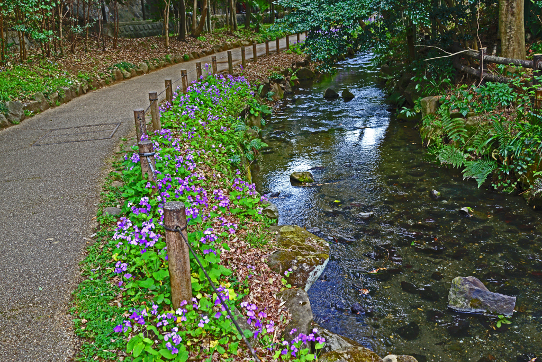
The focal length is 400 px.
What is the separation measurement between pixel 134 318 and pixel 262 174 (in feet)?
19.1

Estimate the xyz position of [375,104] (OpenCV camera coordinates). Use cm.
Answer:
(367, -270, 1415)

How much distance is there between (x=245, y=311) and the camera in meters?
3.97

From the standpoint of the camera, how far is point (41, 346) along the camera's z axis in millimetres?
3283

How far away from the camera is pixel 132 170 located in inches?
229

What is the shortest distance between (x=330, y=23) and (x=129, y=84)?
6.88 metres

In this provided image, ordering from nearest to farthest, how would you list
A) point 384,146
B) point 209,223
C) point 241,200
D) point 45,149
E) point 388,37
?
point 209,223 < point 241,200 < point 45,149 < point 384,146 < point 388,37

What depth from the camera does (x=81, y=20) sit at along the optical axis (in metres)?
18.6

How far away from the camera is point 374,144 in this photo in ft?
33.9

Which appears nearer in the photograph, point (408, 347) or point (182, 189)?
point (408, 347)

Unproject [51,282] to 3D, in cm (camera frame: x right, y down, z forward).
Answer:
(-217, 100, 398)

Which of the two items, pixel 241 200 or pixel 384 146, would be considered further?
pixel 384 146

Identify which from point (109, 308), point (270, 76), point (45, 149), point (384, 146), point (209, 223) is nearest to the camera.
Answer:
point (109, 308)

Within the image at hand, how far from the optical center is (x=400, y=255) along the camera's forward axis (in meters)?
5.84

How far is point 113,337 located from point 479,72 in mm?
9469

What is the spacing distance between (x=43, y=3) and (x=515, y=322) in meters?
14.5

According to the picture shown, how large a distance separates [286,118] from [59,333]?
10.7 m

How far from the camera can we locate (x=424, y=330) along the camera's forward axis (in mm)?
4496

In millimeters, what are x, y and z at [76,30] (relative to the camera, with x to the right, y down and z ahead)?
(-6896, -5329, 14281)

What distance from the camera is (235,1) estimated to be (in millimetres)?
26297

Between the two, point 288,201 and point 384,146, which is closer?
point 288,201

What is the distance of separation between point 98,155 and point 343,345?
17.6 ft

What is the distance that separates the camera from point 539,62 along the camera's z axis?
7.36 metres
